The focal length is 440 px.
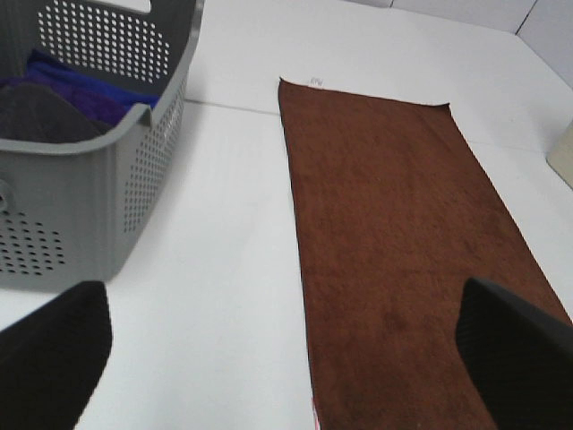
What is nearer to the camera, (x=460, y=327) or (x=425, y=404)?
(x=460, y=327)

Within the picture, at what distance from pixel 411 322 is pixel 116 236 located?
1.031 feet

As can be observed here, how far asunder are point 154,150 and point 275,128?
0.28 metres

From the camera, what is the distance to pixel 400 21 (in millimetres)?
1086

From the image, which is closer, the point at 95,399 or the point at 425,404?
the point at 95,399

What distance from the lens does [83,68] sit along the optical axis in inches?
23.98

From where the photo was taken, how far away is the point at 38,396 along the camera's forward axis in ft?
0.29

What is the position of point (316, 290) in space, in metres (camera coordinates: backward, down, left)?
(-0.479, 0.103, -0.034)

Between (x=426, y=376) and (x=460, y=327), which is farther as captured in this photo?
(x=426, y=376)

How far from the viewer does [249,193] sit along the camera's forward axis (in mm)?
561

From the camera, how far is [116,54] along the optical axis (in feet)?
1.97

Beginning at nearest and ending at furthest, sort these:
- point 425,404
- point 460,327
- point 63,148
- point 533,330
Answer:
1. point 533,330
2. point 460,327
3. point 63,148
4. point 425,404

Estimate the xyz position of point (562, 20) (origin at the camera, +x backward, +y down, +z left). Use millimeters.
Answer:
(-1070, -421, -667)

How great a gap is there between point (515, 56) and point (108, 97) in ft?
3.16

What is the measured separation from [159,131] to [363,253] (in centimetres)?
27.4

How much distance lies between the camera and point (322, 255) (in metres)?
0.52

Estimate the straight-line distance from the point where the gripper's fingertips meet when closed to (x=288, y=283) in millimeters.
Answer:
363

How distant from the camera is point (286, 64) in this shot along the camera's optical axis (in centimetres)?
81.2

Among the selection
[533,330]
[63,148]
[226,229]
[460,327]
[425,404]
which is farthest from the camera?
[226,229]

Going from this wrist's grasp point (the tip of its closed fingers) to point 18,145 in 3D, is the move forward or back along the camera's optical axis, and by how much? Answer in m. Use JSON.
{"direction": "forward", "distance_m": 0.152}

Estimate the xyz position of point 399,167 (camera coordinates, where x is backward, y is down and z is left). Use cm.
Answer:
(-67.2, -4.3, -17.4)

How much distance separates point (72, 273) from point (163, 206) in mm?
145

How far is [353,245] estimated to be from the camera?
538 mm

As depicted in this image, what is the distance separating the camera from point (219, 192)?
0.55 metres

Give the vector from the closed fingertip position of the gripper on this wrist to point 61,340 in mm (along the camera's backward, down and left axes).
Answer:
(25, -1, 48)

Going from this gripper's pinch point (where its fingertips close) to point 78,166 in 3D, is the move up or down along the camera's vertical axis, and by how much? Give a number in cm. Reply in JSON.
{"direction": "up", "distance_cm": 5.1}

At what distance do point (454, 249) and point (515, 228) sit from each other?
125 millimetres
